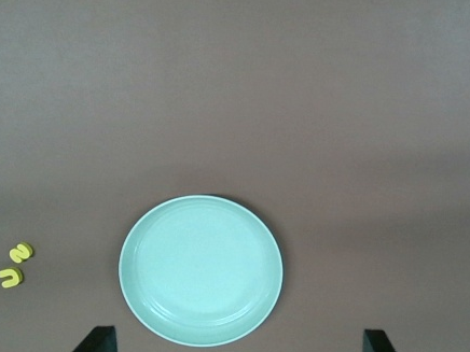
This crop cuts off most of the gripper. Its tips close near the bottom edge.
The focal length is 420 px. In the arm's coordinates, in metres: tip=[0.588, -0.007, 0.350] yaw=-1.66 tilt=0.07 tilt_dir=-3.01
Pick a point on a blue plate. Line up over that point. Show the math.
Blue plate: at (199, 259)
Going straight down, the gripper lands at: (254, 181)
Error right in the image ≈ -0.070 m
Error up in the image ≈ -0.099 m
Image right, in the arm's axes = (cos(yaw), sin(yaw)) = (cos(-1.66), sin(-1.66)) = (-0.089, -0.996)
Image up, in the arm's axes = (-sin(yaw), cos(yaw)) = (0.996, -0.089)
Move = error right × image right + error up × image up = -0.070 × (-0.089, -0.996) + (-0.099) × (0.996, -0.089) = (-0.092, 0.079) m
Goal = tip + move = (0.588, -0.007) + (-0.092, 0.079) = (0.496, 0.072) m
Distance to move = √((-0.092)² + 0.079²) = 0.121 m
Lined up before moving (within 0.02 m)? 0.121 ≥ 0.02, so no
